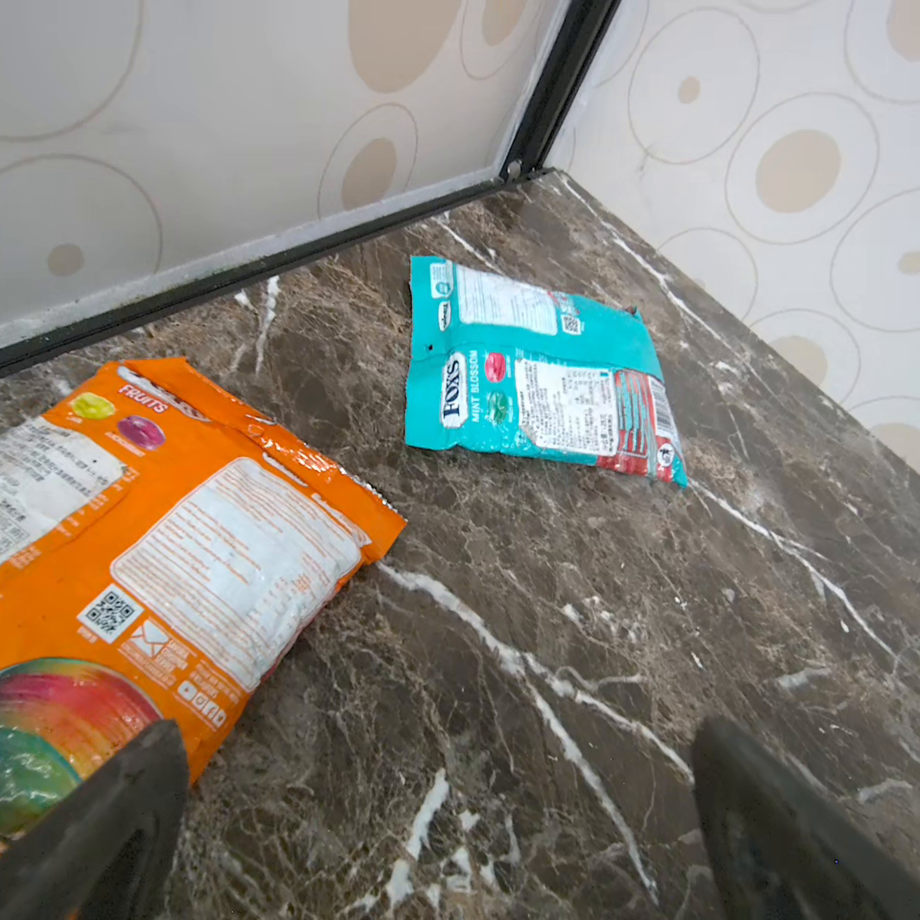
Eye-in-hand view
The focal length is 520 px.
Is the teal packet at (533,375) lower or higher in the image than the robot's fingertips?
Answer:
higher
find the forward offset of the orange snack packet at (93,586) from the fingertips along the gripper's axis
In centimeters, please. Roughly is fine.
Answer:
6 centimeters
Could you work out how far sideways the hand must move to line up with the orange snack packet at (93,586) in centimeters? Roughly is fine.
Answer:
10 centimeters to the left
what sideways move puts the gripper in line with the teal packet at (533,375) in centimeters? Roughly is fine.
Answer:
5 centimeters to the right
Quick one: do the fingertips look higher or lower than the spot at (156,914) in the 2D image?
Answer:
higher
